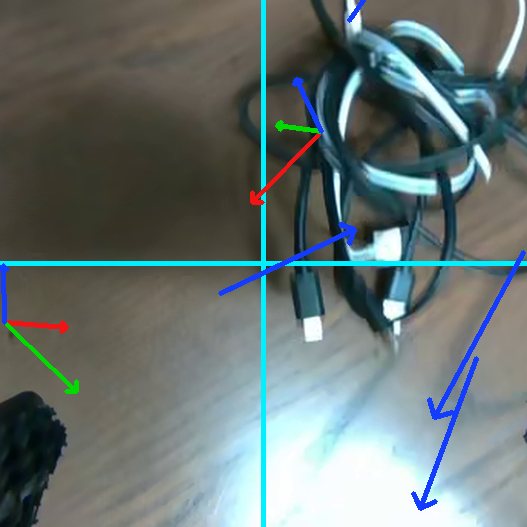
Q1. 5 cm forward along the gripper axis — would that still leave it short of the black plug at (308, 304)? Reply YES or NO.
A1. YES

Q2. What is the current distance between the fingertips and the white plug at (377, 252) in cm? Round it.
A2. 15 cm

